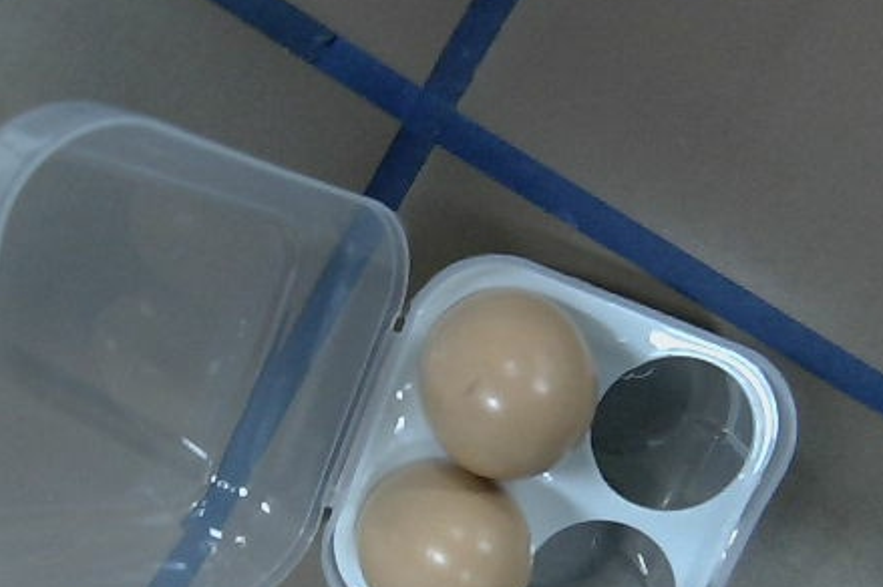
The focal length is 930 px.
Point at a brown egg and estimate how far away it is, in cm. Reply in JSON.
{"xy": [443, 539], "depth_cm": 21.3}
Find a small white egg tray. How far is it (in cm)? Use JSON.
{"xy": [702, 539], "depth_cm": 24.1}
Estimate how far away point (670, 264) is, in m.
0.254
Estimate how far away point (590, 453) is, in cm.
23.9
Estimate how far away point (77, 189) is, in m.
0.248
